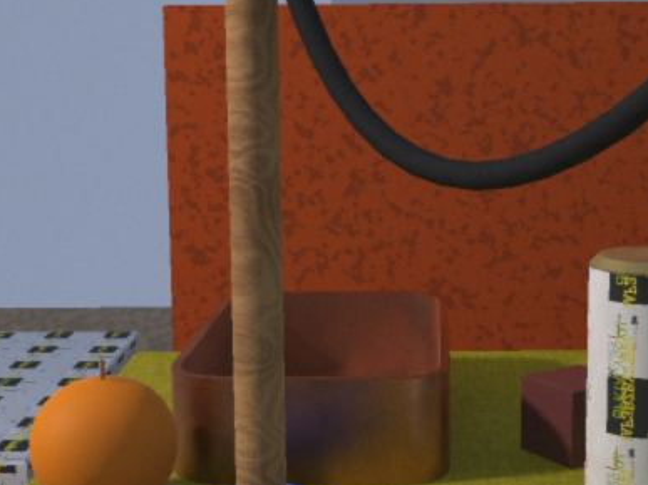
Which is nearer in depth, the bin at (330, 410) or the can at (647, 402)? Reply in plain English.
The can is the nearer one.
Please identify which of point (206, 433) and point (543, 280) is nearest the camera. Reply in plain English.
Point (206, 433) is nearer.
Can you tell how far point (464, 303) is from the camera? Roughly is fine. Reply in plain English.
Looks like 117cm.
Is point (573, 326) more distant from the camera than 220cm?
Nope
Report the depth difference of point (434, 408) with respect to point (275, 127). Roughly is fine. Reply in plain English.
By about 11cm.
Find the real distance, not the image one, between the bin at (330, 410) and point (573, 326). Roughly is fine. Reply in plain English.
The distance is about 55cm.
I need the actual distance from the can at (647, 402) to point (275, 127), not the on-screen one. Roughly is fine. Reply in plain English.
They're about 20cm apart.
camera to point (196, 362) distance pls
Roughly is fine. Reply in plain English.
74cm, roughly.
